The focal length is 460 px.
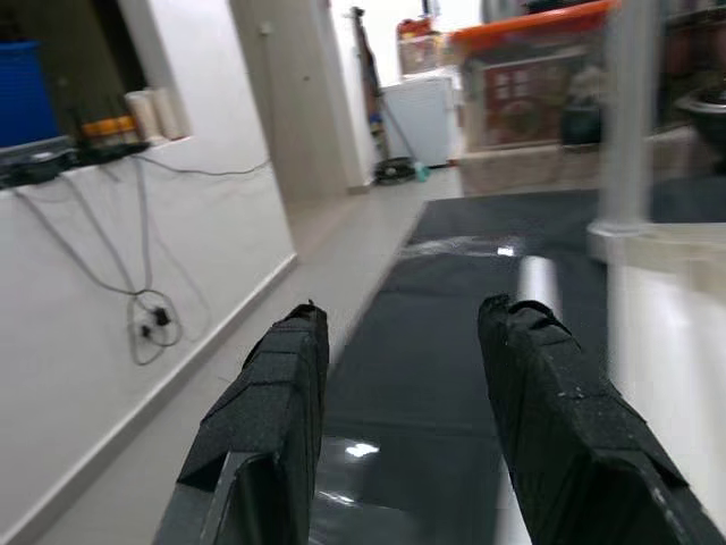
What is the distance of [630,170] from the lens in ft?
1.533

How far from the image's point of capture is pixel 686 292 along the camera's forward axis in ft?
1.251

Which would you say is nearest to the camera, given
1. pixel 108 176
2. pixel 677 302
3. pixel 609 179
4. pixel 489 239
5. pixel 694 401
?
pixel 694 401

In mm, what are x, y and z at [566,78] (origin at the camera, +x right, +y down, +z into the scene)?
(438, -407, 987)

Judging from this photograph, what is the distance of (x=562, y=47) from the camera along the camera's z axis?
0.968m

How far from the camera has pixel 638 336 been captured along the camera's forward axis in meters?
0.355

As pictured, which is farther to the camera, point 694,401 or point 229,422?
point 694,401

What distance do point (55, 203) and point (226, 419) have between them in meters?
1.367

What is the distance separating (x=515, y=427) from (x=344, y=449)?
11.18 inches

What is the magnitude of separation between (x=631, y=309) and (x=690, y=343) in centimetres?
6.6

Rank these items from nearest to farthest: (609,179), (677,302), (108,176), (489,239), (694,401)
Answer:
1. (694,401)
2. (677,302)
3. (609,179)
4. (489,239)
5. (108,176)

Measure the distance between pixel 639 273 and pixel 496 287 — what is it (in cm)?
13.7

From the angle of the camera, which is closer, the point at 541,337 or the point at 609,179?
the point at 541,337

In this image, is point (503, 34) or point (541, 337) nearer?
point (541, 337)

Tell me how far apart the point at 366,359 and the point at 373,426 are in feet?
0.285

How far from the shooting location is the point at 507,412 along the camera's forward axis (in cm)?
8.3

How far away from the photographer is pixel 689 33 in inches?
36.80

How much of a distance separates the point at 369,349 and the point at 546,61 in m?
0.846

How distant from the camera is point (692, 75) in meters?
0.960

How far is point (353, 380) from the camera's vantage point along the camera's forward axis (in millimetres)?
409

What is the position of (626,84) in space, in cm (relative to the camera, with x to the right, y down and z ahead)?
(25.2, -17.5, 43.8)

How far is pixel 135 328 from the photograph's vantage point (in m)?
1.403

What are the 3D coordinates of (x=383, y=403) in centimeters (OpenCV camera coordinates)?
(1.6, 11.1, 37.4)
